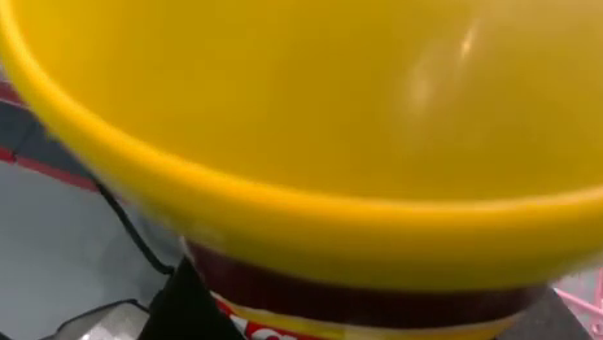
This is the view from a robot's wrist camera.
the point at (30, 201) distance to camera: 118 centimeters.
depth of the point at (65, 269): 112 centimeters.
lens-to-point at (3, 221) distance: 117 centimeters.
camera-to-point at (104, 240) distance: 114 centimeters.
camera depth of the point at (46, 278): 111 centimeters.
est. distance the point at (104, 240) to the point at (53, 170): 24 centimeters.
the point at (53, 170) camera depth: 116 centimeters.
